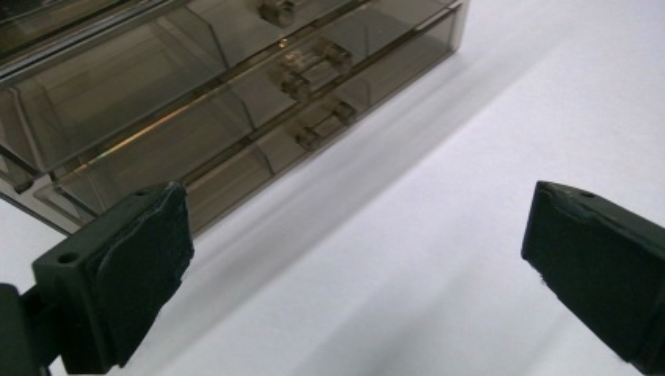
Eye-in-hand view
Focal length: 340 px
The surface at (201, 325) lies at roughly 15 cm from the camera.
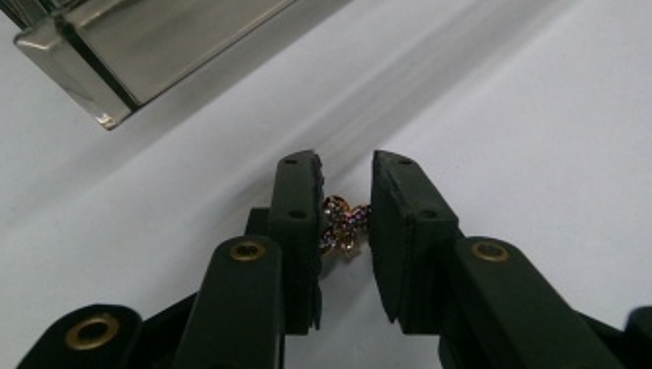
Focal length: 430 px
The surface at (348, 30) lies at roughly 13 cm from the camera.
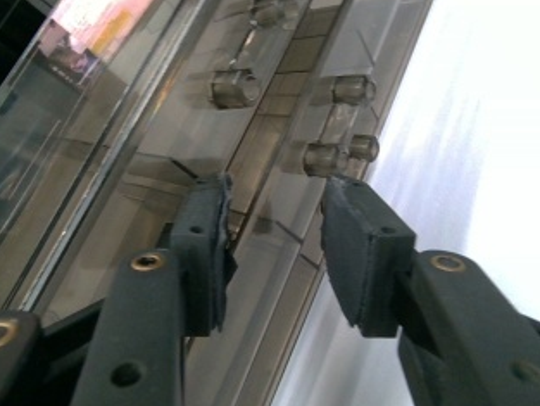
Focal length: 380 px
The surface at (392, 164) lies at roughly 16 cm from the camera.
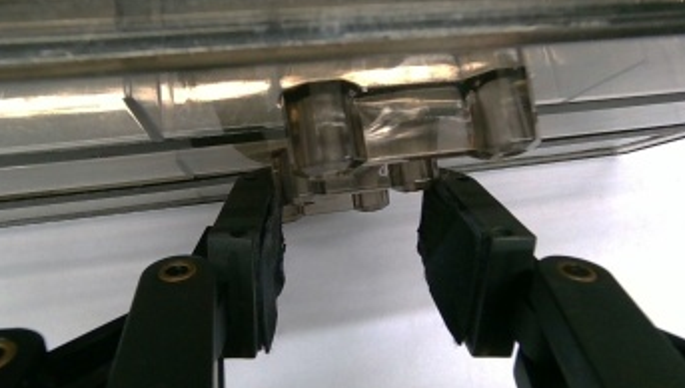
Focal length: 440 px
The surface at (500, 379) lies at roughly 15 cm from the camera.
